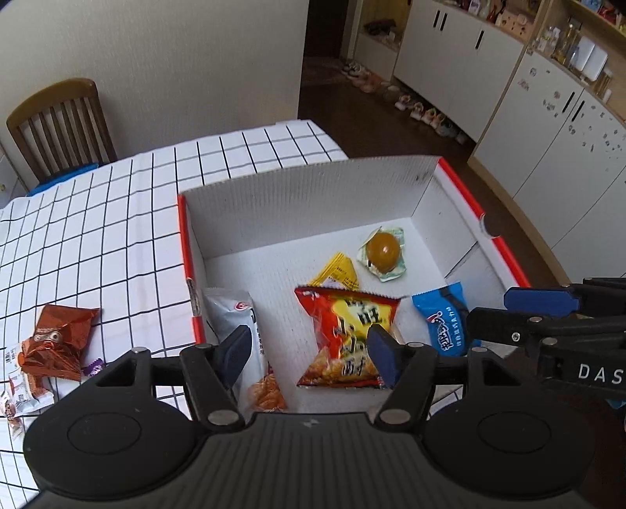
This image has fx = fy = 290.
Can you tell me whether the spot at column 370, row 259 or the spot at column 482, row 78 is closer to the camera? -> The spot at column 370, row 259.
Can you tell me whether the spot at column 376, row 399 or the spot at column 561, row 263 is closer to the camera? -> The spot at column 376, row 399.
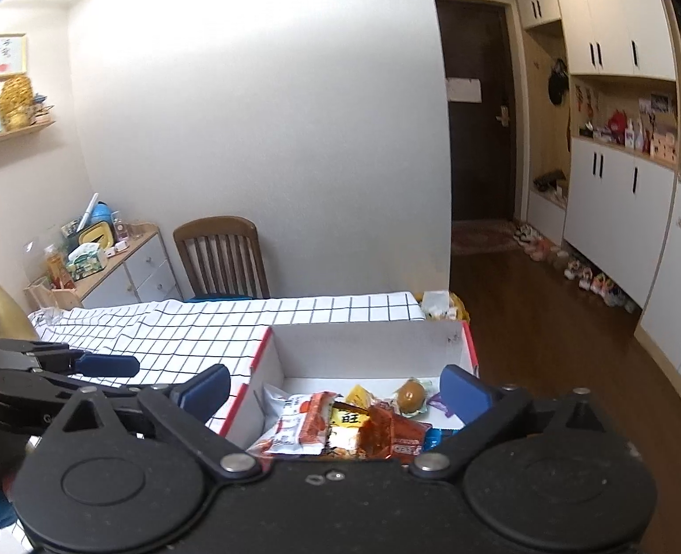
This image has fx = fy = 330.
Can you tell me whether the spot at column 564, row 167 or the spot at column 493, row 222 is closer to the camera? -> The spot at column 564, row 167.
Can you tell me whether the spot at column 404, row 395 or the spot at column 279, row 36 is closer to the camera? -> The spot at column 404, row 395.
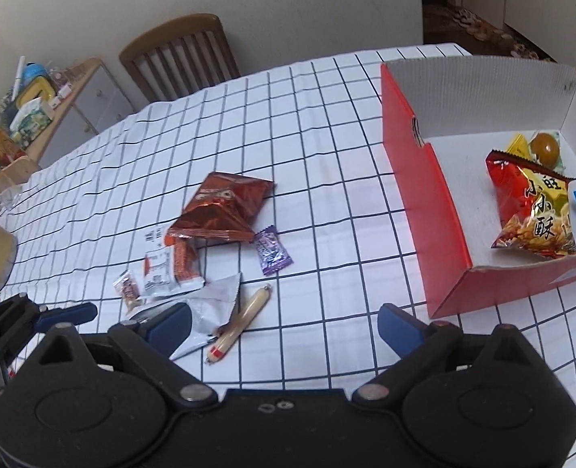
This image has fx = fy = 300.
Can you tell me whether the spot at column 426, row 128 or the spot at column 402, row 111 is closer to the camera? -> The spot at column 402, row 111.
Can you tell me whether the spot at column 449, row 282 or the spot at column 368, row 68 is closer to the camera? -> The spot at column 449, row 282.
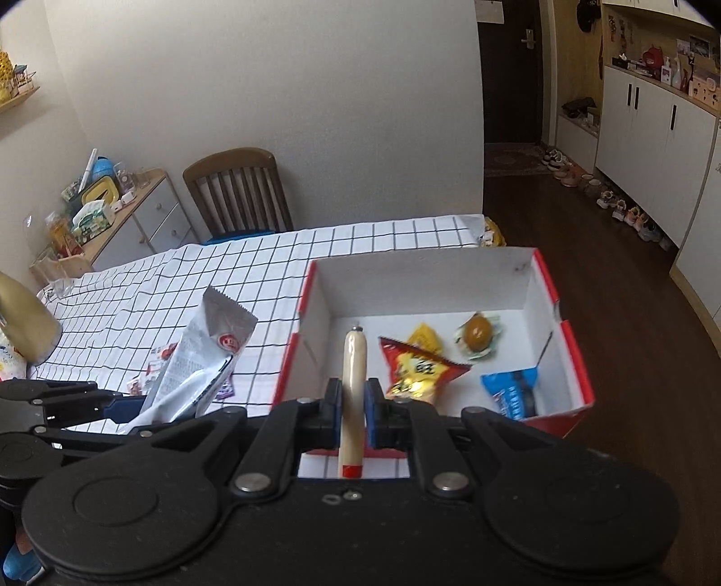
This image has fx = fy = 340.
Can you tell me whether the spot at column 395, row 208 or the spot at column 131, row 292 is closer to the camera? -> The spot at column 131, row 292.
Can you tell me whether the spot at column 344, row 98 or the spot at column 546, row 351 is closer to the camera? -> The spot at column 546, row 351.
